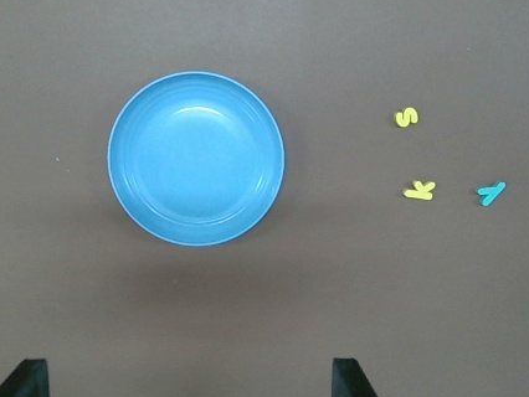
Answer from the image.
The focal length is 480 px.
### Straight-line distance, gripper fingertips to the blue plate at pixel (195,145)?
about 40.2 cm

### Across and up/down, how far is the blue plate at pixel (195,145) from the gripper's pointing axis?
2.1 cm left, 7.6 cm up

